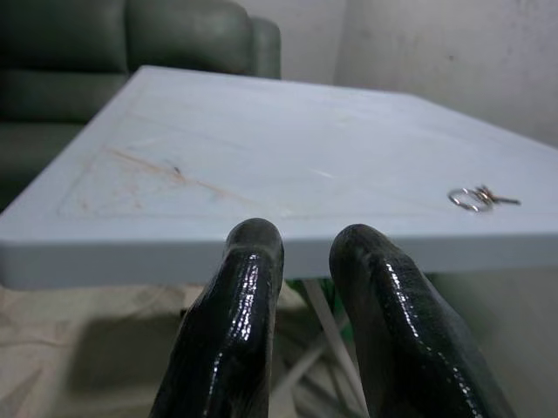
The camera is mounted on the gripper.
> Which is closer to where the photo was taken from, the spot at (61, 227) or the spot at (177, 184)?
The spot at (61, 227), by the look of it.
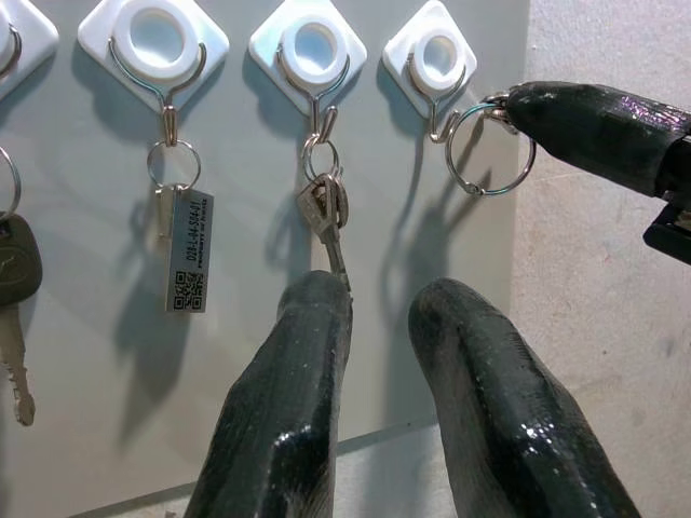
> Which is closer to where the photo was taken from, the spot at (187, 227) or the spot at (380, 398)?
The spot at (187, 227), by the look of it.
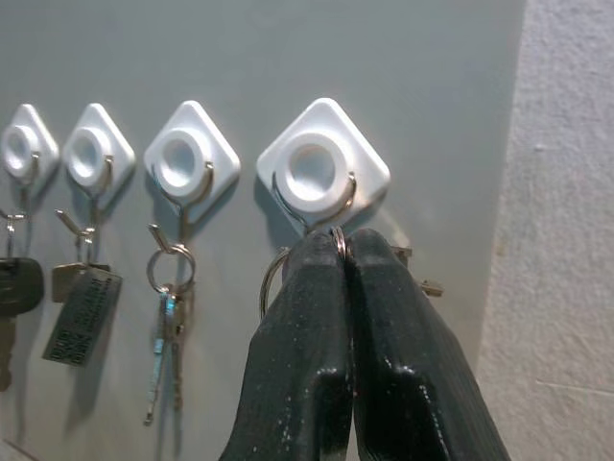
> Which is closer to where the photo was taken from, the spot at (342, 283) or the spot at (565, 321)?
The spot at (342, 283), by the look of it.
